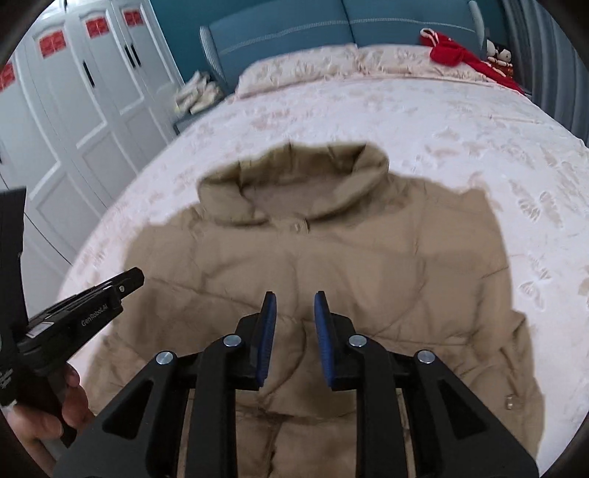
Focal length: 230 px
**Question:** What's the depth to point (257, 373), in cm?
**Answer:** 6.4 centimeters

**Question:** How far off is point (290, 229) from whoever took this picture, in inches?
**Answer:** 9.6 inches

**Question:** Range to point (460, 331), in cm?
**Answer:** 11.9 centimeters

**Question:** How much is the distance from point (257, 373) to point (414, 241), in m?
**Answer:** 0.161 meters

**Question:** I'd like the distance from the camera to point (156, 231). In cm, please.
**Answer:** 27.2 centimeters

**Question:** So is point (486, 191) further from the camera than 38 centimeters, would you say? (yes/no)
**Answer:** no

